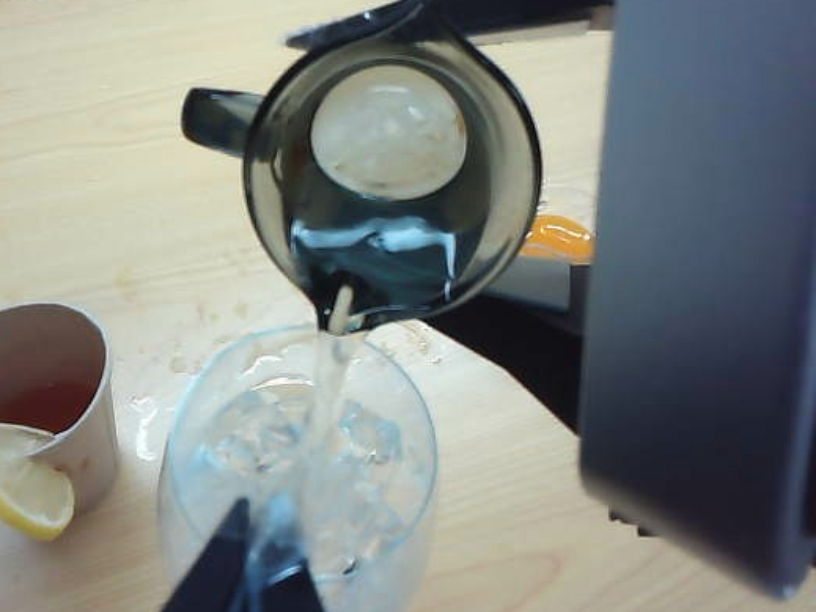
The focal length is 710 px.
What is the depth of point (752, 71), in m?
0.059
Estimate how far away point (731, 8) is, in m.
0.060
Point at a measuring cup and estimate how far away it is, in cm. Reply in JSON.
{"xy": [390, 178], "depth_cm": 16.0}
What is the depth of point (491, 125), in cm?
14.6
